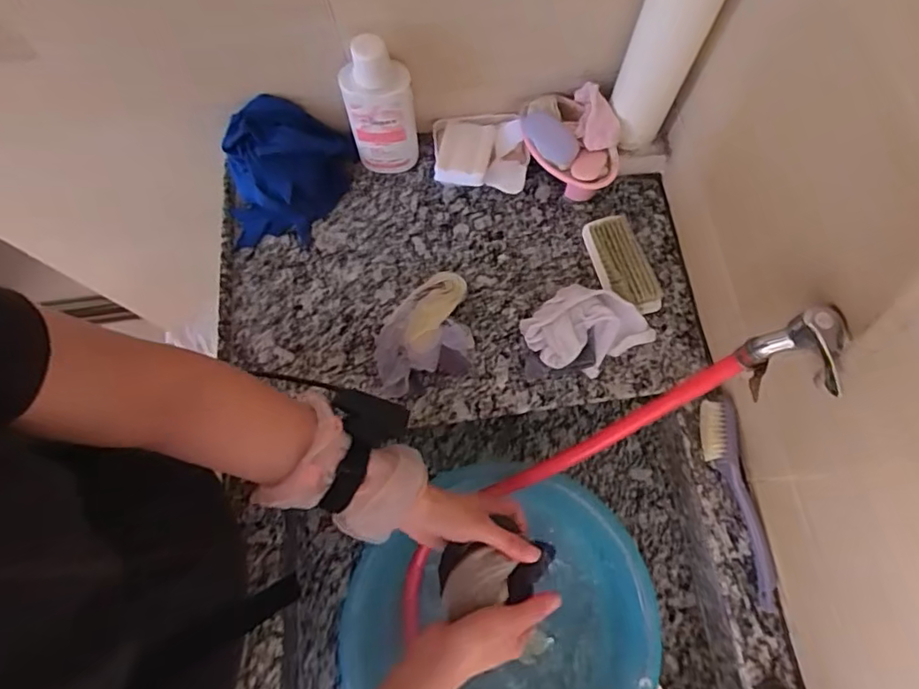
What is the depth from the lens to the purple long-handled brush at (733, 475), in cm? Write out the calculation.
Edges: (711, 398), (767, 614)
Physical span across the view ≈ 25.2 cm
Apparent span = √((767 − 711)² + (614 − 398)²) = 223 px
Focal length ≈ 570 px
Distance = focal length × physical span ÷ apparent span = 570 × 25.2 ÷ 223 = 64.4 cm
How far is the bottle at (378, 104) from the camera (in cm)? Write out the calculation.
Edges: (362, 33), (401, 174)
Physical span across the view ≈ 17.7 cm
Apparent span = √((401 − 362)² + (174 − 33)²) = 146 px
Distance = focal length × physical span ÷ apparent span = 570 × 17.7 ÷ 146 = 69.1 cm
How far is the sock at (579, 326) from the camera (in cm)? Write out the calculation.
Edges: (539, 363), (633, 305)
Physical span across the view ≈ 13.4 cm
Apparent span = √((633 − 539)² + (363 − 305)²) = 110 px
Distance = focal length × physical span ÷ apparent span = 570 × 13.4 ÷ 110 = 69.4 cm
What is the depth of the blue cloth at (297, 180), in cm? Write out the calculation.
Edges: (257, 96), (257, 245)
Physical span across the view ≈ 18.7 cm
Apparent span = 245 − 96 = 149 px
Distance = focal length × physical span ÷ apparent span = 570 × 18.7 ÷ 149 = 71.5 cm
